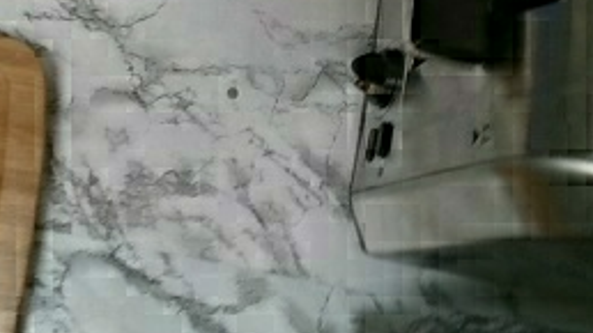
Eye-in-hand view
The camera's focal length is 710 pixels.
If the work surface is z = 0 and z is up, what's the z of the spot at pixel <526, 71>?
0.156 metres
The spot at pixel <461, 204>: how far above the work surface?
0.124 metres
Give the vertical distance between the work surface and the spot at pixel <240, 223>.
0.000 metres
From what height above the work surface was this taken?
0.362 metres
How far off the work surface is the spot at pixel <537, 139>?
0.161 metres
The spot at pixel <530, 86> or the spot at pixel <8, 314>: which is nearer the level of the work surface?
The spot at pixel <8, 314>
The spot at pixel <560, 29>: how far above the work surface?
0.166 metres
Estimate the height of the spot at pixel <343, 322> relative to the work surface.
0.000 metres
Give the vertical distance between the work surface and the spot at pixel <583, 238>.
0.165 metres
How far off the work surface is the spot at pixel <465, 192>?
0.128 metres
